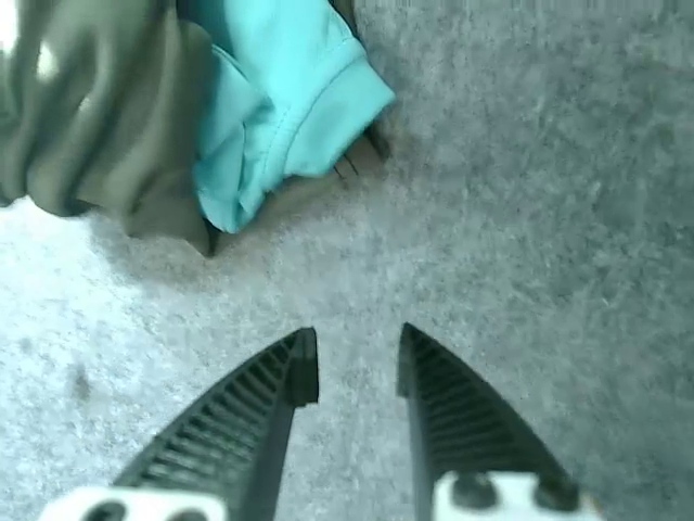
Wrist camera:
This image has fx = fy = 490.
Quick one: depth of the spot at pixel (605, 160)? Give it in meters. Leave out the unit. 0.210
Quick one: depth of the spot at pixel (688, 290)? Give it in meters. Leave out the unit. 0.213
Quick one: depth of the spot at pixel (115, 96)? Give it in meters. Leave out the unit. 0.157
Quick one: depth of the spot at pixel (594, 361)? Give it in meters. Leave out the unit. 0.223
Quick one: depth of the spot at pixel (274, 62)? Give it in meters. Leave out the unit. 0.190
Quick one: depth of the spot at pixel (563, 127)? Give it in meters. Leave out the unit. 0.210
